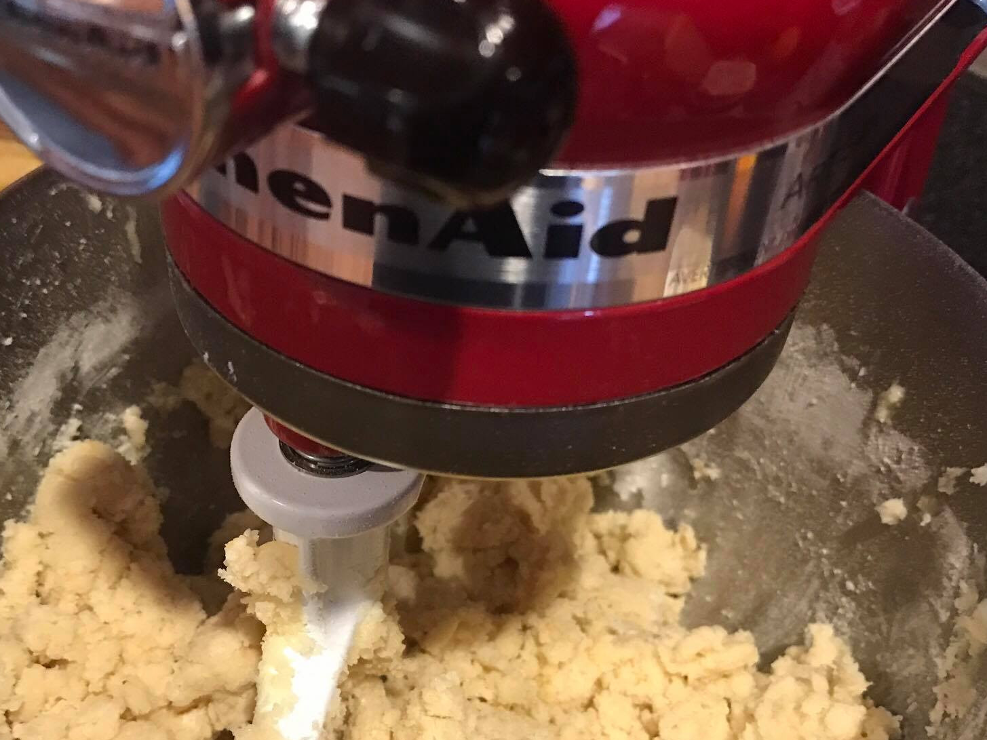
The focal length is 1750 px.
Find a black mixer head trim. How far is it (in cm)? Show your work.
Location: (466, 421)
Opposite edges: (199, 355), (724, 417)
Apparent size = √((724 - 199)² + (417 - 355)²) = 529 px
Physical size ≈ 8.5 cm
Distance from the camera = focal length × physical size / apparent size = 1750 × 8.5 / 529 = 28.1 cm
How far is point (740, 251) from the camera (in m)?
0.273
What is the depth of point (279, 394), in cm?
28.6
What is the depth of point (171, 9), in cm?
22.1
